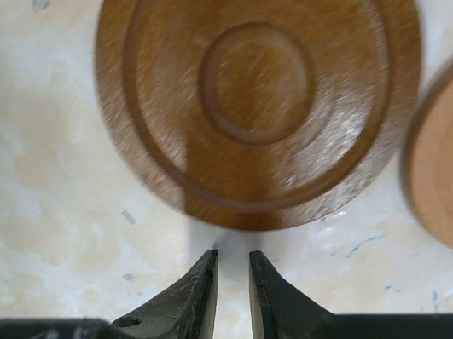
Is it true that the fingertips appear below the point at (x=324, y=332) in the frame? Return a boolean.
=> false
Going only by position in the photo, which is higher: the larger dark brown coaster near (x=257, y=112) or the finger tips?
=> the larger dark brown coaster near (x=257, y=112)
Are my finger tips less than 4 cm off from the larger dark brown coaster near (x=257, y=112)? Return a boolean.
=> false
